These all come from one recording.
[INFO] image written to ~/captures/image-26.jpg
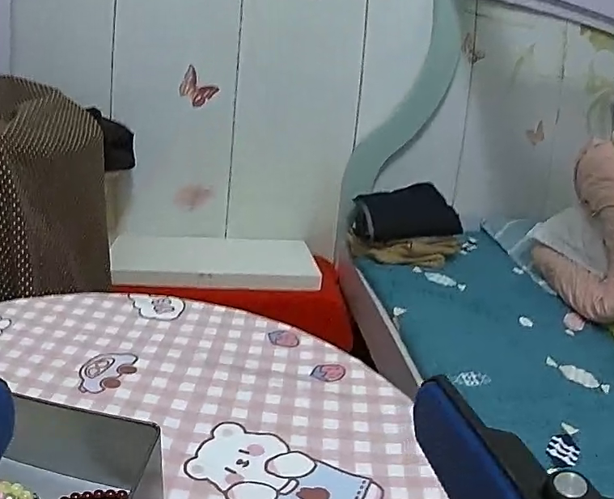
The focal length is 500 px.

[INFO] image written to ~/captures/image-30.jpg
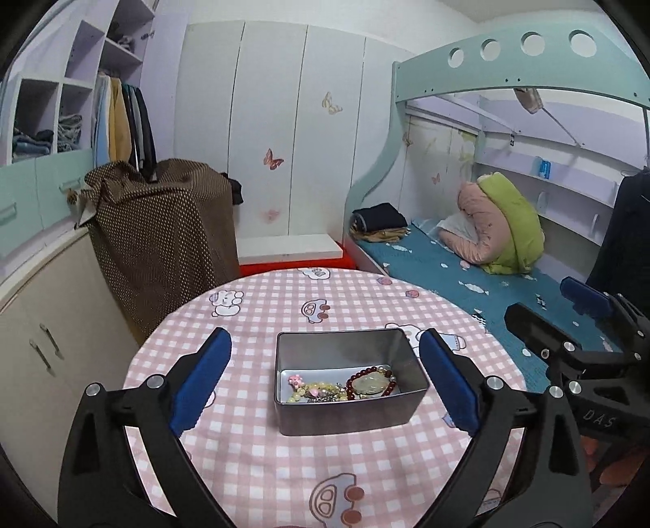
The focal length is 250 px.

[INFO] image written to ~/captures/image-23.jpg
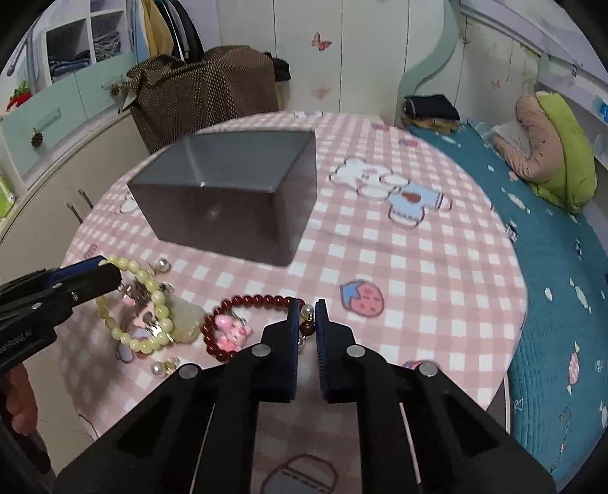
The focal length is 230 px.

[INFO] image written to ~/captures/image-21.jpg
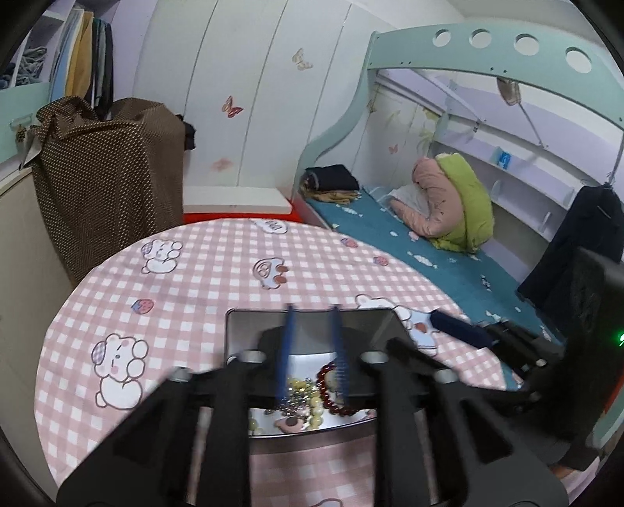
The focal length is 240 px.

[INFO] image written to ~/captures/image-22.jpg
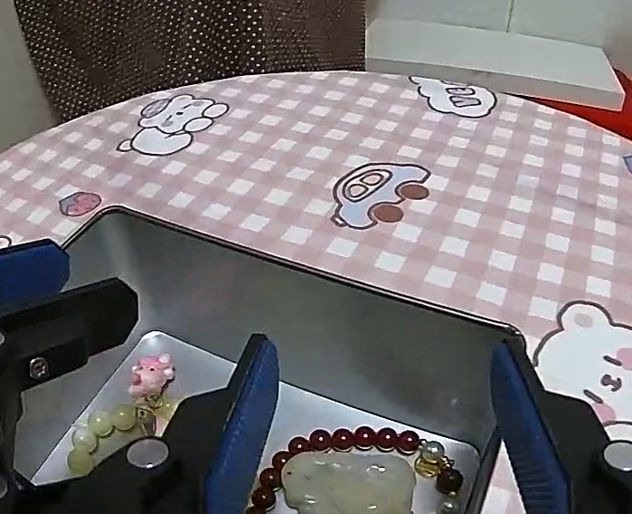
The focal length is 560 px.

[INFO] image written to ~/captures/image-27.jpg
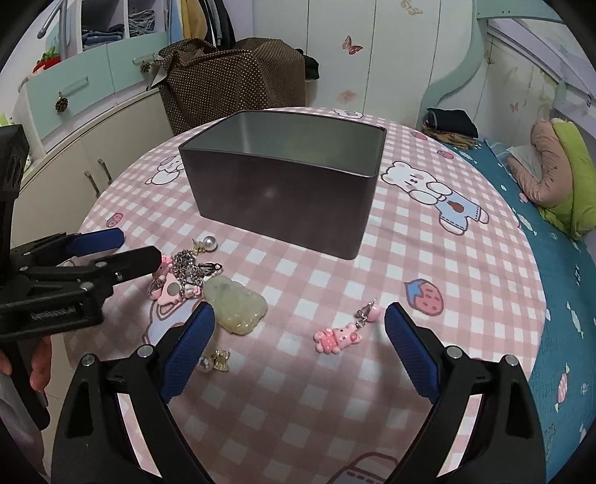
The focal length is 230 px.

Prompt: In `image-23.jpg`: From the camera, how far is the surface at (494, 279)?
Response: 0.147m

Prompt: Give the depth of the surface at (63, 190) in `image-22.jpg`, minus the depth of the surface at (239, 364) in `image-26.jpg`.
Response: -0.131m

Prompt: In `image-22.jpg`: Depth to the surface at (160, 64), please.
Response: 0.792m

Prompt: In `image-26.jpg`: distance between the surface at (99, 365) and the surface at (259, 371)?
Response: 0.143m

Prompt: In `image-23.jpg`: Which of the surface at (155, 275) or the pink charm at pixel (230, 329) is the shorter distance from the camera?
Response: the pink charm at pixel (230, 329)

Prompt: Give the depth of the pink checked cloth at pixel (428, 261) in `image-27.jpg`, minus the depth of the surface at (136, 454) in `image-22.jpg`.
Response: 0.076m

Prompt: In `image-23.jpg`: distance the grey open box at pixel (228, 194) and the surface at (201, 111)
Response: 0.783m

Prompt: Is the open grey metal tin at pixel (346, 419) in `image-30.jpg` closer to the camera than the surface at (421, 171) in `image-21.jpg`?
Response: yes

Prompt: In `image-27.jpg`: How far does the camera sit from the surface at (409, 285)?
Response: 0.144m

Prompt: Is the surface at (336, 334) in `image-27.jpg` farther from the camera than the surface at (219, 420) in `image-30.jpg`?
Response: no

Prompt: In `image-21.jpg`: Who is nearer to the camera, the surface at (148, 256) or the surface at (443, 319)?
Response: the surface at (443, 319)

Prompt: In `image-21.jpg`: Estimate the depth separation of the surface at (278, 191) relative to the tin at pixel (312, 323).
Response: 1.302m

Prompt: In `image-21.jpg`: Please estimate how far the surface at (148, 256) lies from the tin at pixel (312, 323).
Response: 0.246m

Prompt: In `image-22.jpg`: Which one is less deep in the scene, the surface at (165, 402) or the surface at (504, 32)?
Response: the surface at (165, 402)

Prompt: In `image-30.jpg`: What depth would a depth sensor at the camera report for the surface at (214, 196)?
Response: 0.864m

